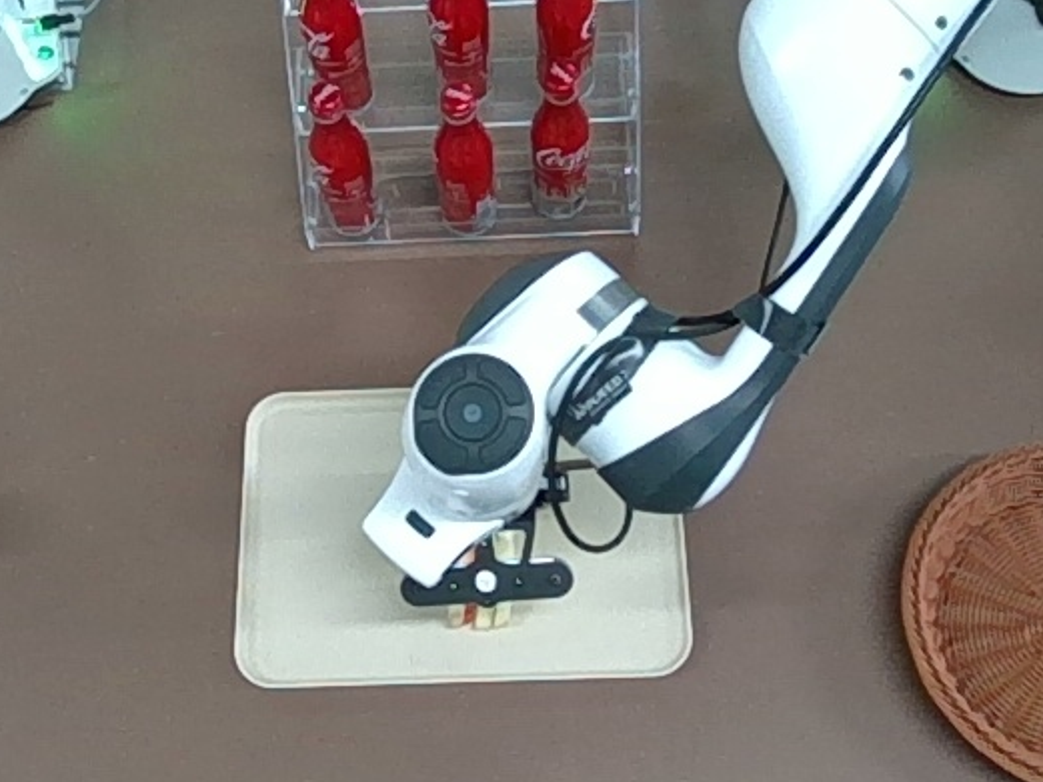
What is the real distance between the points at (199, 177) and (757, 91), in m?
0.700
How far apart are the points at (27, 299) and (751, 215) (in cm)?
68.3
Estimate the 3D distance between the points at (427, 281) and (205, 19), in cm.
38.6
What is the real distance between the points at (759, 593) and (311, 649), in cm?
37.4
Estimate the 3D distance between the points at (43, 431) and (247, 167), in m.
0.321
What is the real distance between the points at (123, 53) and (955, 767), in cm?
103.1
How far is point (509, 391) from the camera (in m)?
0.720
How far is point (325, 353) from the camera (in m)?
1.202
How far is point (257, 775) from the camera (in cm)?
105.4
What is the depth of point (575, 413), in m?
0.770
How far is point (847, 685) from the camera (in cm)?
106.2
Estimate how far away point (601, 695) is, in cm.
106.5
